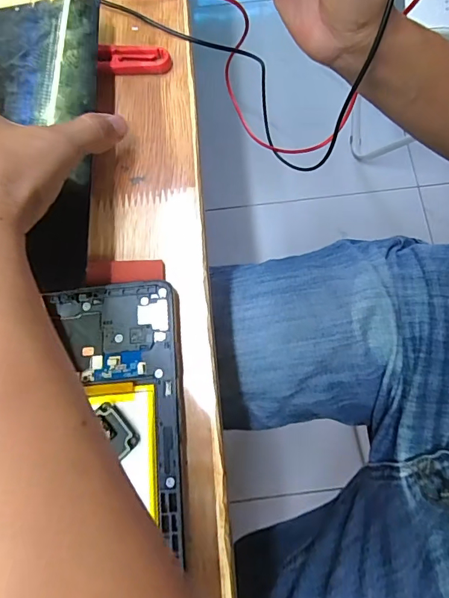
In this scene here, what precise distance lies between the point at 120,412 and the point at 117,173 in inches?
5.69

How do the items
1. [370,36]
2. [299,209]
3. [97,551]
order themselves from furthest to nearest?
[299,209]
[370,36]
[97,551]

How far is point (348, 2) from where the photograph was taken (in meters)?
0.22

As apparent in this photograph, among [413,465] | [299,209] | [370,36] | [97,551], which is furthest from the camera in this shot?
[299,209]

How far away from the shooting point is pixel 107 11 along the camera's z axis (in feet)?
0.95

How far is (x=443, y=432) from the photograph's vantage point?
0.40 meters

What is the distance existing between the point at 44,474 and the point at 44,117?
0.21m

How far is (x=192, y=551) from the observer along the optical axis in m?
0.26

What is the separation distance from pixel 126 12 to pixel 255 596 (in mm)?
521

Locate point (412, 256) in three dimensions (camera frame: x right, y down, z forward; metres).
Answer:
(0.186, -0.048, 0.424)

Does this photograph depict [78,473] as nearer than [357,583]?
Yes

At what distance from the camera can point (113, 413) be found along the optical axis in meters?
0.25

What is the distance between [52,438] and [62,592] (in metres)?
0.03

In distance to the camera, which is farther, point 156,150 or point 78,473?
point 156,150

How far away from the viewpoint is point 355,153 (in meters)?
0.98

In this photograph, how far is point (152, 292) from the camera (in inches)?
10.10

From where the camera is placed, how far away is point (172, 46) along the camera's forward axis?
287mm

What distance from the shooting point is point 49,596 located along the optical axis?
0.376 ft

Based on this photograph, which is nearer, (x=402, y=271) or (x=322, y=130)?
(x=402, y=271)

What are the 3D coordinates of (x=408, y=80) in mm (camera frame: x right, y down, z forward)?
(128, -153, 272)

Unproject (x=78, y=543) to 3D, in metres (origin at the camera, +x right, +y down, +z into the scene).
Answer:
(-0.035, 0.056, 0.121)

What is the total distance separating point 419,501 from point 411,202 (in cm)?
82.0

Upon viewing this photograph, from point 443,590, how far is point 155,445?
297mm
